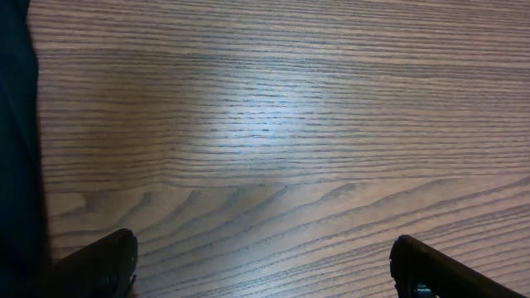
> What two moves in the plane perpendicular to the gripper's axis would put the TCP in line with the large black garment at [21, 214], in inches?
5.4 to the left; 1.1 down
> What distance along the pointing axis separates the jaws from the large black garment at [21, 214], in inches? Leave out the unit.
1.9
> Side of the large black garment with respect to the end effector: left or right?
left
